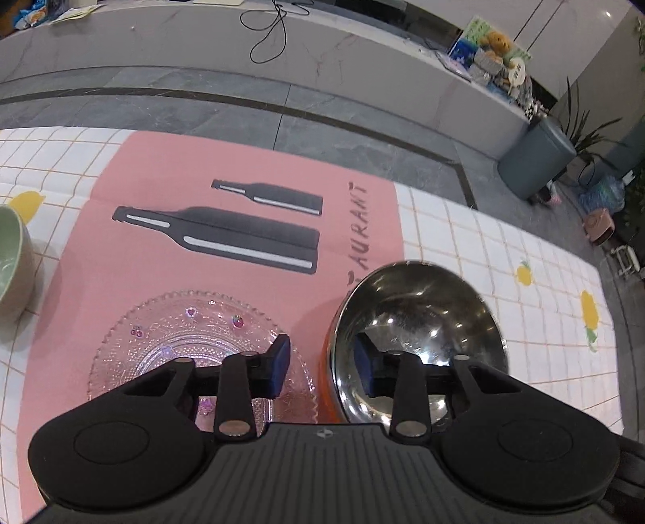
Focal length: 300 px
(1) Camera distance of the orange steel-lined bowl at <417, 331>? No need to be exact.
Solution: approx. 20 centimeters
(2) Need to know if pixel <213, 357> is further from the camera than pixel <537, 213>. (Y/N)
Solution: N
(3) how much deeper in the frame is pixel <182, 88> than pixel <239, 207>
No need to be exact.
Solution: approx. 65 centimeters
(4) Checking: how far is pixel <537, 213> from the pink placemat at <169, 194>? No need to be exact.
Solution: approx. 162 centimeters
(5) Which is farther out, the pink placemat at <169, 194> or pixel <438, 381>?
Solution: the pink placemat at <169, 194>
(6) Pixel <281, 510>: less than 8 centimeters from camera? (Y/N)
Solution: Y
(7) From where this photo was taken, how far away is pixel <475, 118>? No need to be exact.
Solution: approx. 113 centimeters
